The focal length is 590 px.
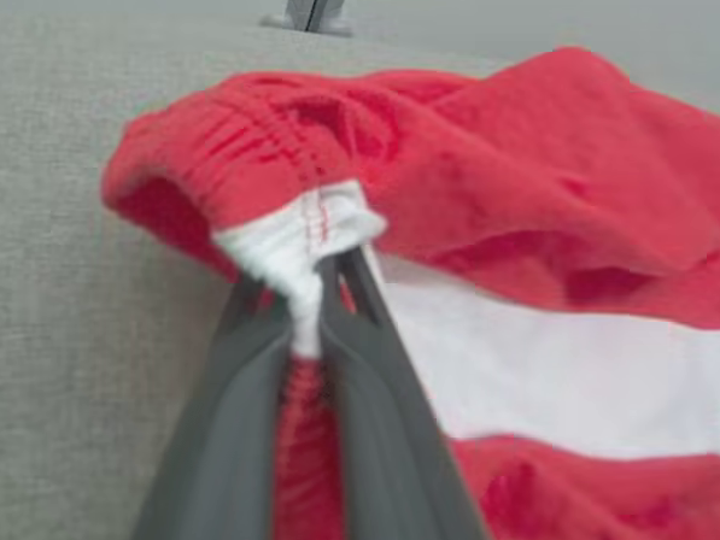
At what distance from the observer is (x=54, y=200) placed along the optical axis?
0.18m

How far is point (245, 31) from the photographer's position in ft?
1.00

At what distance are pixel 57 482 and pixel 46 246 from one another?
0.228 ft

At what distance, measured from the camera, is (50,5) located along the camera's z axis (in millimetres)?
524

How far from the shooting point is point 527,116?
185 mm

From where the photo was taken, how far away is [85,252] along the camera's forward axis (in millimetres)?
171

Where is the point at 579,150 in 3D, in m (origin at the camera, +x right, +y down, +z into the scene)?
(0.068, -0.038, 0.184)

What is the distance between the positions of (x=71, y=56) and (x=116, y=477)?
0.609 feet

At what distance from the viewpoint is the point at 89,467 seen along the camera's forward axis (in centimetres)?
13.6

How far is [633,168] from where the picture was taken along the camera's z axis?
0.615ft

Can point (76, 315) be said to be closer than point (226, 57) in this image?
Yes

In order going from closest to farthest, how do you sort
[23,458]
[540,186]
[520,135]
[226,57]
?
[23,458] < [540,186] < [520,135] < [226,57]

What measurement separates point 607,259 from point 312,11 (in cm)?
54.3

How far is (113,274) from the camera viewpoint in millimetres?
169

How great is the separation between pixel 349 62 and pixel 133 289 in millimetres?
190

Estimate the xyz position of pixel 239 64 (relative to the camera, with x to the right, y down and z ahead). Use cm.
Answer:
(-5.9, -10.1, 27.5)

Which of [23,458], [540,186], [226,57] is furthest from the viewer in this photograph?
[226,57]

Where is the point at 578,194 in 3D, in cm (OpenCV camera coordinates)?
(6.4, -2.3, 17.6)

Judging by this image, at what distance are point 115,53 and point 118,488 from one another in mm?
194

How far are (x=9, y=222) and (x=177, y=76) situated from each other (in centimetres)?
11.1

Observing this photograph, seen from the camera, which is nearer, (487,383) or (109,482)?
(109,482)

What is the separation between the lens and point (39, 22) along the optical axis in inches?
9.91

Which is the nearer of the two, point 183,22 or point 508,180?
point 508,180
